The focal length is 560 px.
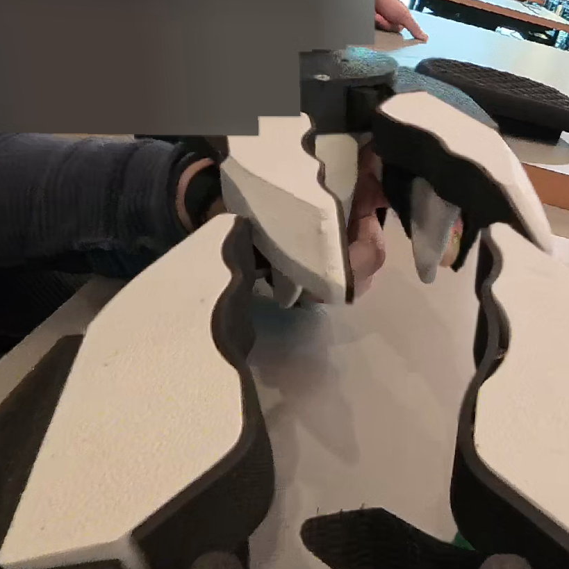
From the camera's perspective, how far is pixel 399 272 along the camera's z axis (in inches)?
12.88

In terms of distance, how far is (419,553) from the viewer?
17.9 cm

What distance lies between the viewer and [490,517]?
6.9cm

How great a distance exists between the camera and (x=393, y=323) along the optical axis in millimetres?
283

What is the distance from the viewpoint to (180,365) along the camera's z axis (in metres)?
0.088

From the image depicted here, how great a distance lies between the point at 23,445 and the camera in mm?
79

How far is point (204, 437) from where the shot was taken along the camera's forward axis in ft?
0.252

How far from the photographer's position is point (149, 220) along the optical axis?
0.877 feet

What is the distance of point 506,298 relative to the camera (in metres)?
0.095
